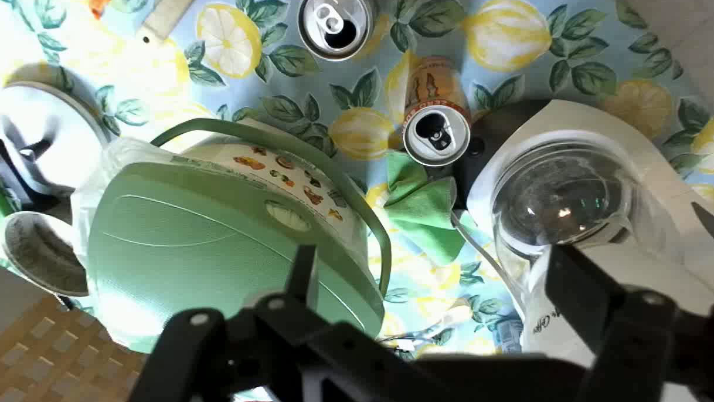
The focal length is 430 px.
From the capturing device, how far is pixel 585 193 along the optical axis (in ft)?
1.336

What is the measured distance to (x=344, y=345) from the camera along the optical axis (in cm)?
9.1

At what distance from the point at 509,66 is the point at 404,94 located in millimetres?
115

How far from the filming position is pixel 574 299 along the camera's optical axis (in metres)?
0.141

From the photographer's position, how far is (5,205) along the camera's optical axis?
66.6 centimetres

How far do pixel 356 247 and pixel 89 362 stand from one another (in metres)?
0.844

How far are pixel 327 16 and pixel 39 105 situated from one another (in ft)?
1.471

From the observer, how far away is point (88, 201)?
15.16 inches

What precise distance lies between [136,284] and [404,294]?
15.64 inches

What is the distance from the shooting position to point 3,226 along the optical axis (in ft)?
2.096

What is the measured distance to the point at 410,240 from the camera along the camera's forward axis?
0.604m

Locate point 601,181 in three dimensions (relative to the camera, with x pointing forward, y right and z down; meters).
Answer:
(0.415, 0.235, -0.019)

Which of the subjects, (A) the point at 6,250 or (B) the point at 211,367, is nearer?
(B) the point at 211,367

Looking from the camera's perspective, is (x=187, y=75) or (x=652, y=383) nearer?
(x=652, y=383)

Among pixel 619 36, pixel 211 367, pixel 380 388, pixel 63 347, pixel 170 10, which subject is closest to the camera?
pixel 380 388

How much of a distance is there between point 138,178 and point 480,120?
0.360 meters

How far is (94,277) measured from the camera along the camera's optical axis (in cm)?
39.3

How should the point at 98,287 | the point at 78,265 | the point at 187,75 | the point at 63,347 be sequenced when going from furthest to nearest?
the point at 63,347
the point at 78,265
the point at 187,75
the point at 98,287

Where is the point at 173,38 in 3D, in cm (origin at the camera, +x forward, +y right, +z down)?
(49.5, -21.0, -18.6)

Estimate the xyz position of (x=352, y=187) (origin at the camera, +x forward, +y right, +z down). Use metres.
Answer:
(0.498, -0.005, -0.015)

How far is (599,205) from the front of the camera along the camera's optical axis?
40.5 centimetres

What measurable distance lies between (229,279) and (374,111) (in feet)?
0.856

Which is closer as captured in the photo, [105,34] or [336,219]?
[336,219]
